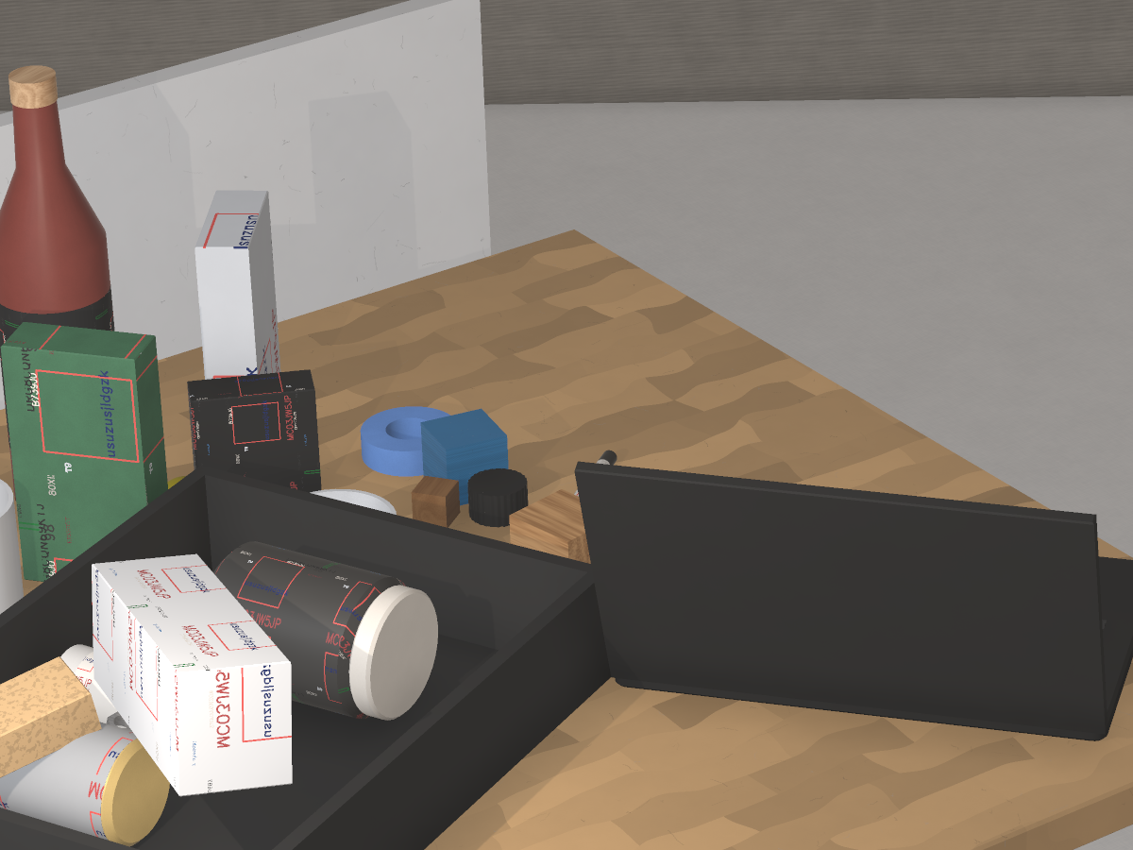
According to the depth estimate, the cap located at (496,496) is two hundred eighty-eight centimetres from the camera.
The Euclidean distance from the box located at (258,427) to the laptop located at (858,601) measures fifty centimetres.
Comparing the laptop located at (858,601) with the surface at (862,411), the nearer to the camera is the laptop located at (858,601).
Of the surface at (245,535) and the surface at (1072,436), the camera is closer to the surface at (245,535).
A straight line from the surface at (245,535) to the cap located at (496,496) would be seventeen centimetres long.
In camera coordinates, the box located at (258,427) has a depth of two hundred ninety-one centimetres.
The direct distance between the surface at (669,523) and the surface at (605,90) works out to three hundred twenty-nine centimetres.
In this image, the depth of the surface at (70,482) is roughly two hundred eighty-one centimetres.
